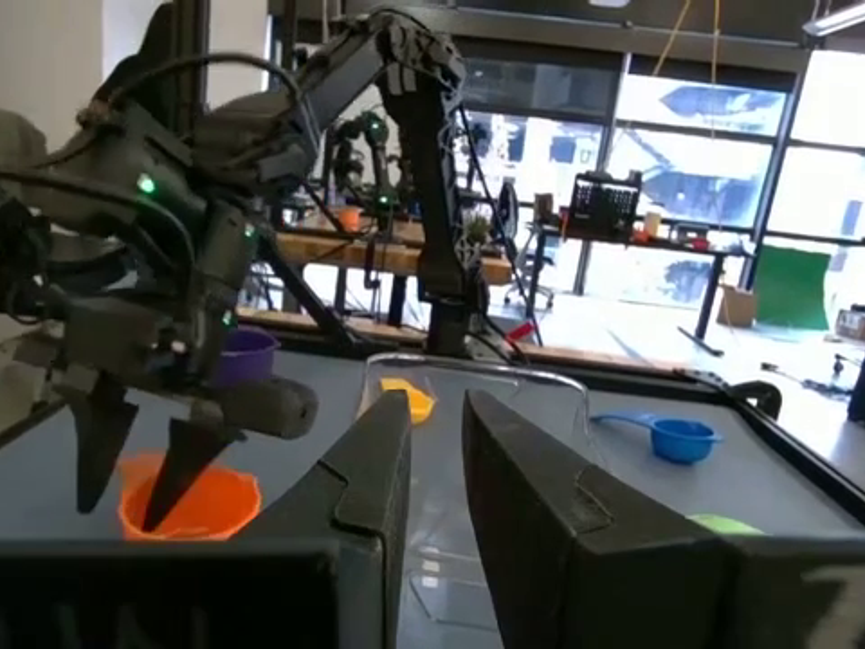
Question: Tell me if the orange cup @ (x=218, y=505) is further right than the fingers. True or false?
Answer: False

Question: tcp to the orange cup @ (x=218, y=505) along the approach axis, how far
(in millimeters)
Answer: About 219 millimeters.

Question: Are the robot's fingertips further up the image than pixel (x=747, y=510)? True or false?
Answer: True.

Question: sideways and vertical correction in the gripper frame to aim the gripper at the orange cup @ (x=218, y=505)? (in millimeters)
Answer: Left by 123 millimeters, then down by 186 millimeters.

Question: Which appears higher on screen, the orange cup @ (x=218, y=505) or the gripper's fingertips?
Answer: The gripper's fingertips.

